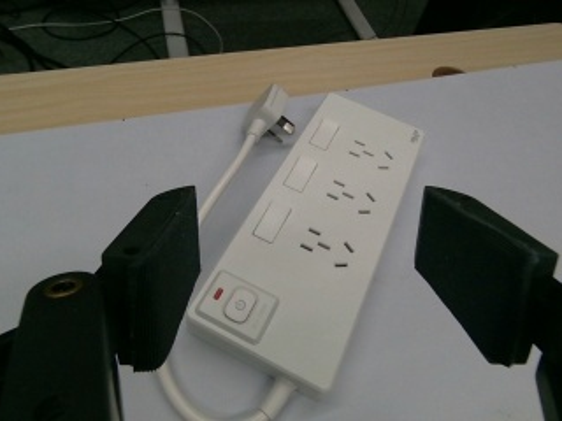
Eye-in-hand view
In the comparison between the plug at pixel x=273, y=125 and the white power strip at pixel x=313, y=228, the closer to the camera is the white power strip.
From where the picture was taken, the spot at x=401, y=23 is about 1.611 m away.
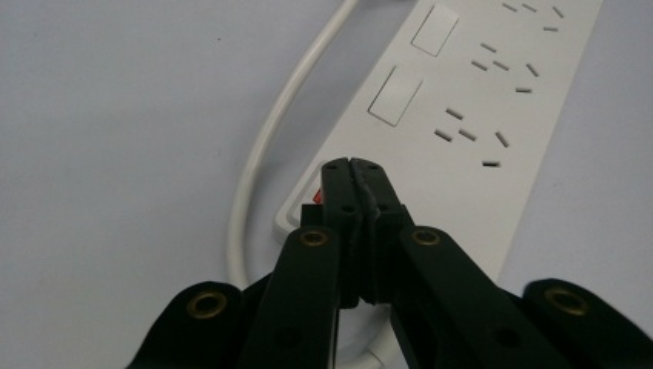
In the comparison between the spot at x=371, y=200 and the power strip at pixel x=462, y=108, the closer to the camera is the spot at x=371, y=200.
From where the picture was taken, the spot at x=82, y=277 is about 0.134 m away.
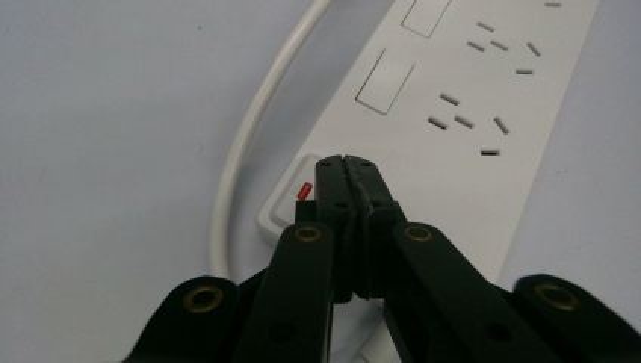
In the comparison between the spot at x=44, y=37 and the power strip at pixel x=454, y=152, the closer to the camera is the power strip at pixel x=454, y=152.
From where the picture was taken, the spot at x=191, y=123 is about 0.151 m away.
